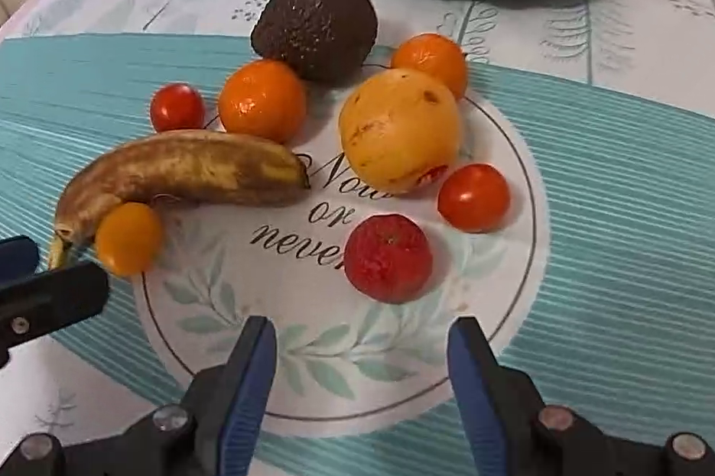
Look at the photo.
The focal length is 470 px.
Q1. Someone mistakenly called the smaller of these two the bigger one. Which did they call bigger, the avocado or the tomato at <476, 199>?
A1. The tomato

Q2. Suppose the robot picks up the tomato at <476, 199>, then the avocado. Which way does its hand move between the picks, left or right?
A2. Left

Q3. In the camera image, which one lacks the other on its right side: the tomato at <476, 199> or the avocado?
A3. The tomato

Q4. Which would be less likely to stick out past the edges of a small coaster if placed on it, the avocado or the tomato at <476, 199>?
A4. The tomato

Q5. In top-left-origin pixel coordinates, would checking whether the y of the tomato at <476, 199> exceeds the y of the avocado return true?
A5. Yes

